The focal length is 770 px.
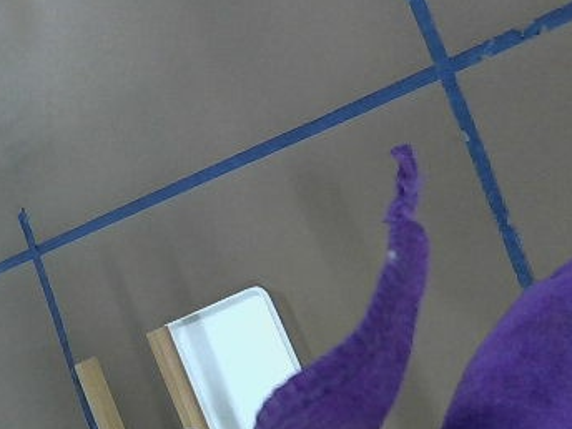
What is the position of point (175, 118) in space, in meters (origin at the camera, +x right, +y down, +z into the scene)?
(-0.086, -0.074, 0.591)

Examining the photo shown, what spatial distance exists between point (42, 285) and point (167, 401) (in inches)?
6.33

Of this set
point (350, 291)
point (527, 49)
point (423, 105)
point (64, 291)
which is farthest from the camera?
point (64, 291)

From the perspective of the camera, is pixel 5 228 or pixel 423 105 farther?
pixel 5 228

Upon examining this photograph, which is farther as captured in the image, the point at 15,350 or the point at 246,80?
the point at 15,350

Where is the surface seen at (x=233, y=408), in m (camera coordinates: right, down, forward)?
(-0.041, 0.151, 0.603)

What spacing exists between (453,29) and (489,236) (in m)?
0.131

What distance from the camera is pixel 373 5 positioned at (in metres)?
0.503

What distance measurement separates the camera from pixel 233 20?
0.554 metres

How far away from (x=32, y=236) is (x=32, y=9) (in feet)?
0.664

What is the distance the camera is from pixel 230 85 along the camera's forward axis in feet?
1.849

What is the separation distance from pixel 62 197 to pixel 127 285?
0.099m

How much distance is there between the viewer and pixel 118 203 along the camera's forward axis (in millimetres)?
631

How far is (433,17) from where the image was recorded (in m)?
0.487

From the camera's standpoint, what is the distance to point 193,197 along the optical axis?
0.594m

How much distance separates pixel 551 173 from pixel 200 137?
25.3 cm

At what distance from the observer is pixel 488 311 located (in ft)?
1.635

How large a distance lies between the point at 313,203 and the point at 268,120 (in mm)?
68

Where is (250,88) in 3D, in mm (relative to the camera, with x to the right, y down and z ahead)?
(-26, -91, 556)

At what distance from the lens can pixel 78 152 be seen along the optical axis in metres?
0.643

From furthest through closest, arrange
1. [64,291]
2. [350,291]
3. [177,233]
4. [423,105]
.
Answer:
[64,291]
[177,233]
[350,291]
[423,105]

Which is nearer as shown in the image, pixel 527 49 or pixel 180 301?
pixel 527 49

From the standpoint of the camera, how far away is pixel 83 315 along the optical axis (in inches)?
26.35
